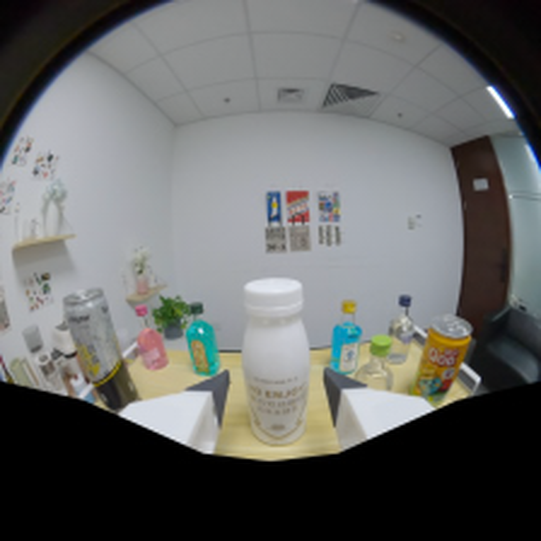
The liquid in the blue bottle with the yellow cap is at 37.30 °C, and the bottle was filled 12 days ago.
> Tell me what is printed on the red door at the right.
The door is dark brown, not red.
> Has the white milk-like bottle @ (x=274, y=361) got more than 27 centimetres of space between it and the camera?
No.
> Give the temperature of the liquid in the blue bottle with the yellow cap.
37.30 °C
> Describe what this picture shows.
A gripper reaches toward a white bottle on a light wooden table with colourful small bottles and cans, in a white-walled room with posters, small shelves and a dark brown door.
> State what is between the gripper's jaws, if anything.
A white bottle with a white cap.
